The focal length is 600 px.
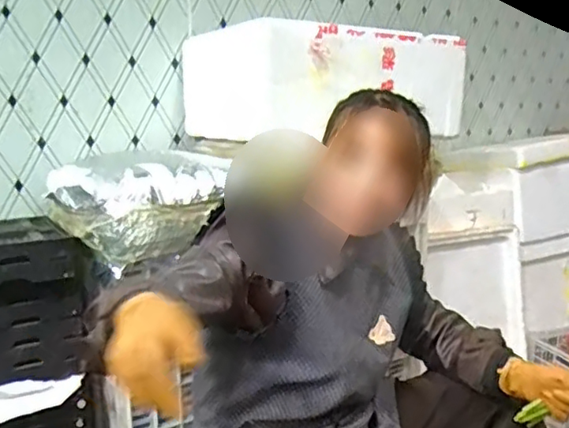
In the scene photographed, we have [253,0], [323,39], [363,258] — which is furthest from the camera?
[253,0]

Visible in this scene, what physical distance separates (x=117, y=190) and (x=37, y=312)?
265 millimetres

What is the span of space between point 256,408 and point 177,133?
3.334 feet

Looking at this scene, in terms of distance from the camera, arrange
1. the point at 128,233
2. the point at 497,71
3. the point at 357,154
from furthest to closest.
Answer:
the point at 497,71 > the point at 128,233 > the point at 357,154

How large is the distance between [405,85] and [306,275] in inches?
27.88

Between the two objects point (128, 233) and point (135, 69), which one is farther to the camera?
point (135, 69)

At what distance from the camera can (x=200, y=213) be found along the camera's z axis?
1.173 metres

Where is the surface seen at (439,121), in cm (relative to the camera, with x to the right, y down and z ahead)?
(40.5, -24.1, 156.2)

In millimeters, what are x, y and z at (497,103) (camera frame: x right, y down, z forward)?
(861, -445, 2421)

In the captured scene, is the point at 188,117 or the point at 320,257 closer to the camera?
the point at 320,257

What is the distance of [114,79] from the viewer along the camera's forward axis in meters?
1.655

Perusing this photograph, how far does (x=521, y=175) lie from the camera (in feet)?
6.431

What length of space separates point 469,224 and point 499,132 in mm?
795

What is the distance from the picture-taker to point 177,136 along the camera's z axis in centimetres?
174.3

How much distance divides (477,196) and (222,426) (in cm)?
121.9

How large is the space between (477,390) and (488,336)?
0.327 feet

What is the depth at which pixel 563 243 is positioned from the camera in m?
2.063

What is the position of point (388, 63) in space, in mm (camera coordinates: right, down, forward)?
(252, -363, 1448)

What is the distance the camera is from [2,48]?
5.125 feet

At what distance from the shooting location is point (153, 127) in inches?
66.96

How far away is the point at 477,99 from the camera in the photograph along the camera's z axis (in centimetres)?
235.2

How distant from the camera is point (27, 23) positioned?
161.1 centimetres

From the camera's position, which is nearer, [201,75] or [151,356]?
[151,356]
